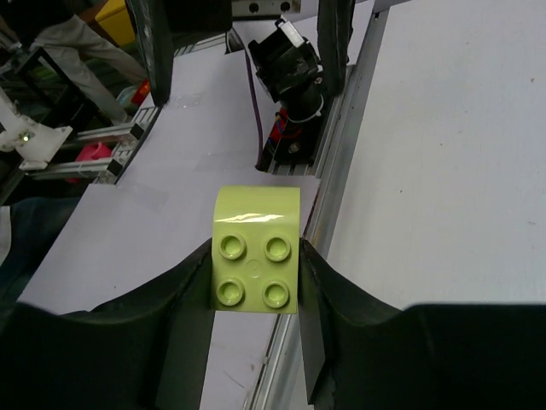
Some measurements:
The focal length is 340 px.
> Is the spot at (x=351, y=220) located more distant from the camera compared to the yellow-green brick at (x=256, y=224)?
Yes
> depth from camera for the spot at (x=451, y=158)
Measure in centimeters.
40.1 cm
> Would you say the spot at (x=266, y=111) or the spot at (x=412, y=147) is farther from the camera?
The spot at (x=266, y=111)
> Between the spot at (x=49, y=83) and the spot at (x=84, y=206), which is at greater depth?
The spot at (x=49, y=83)
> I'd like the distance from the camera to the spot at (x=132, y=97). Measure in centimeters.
285.7 cm
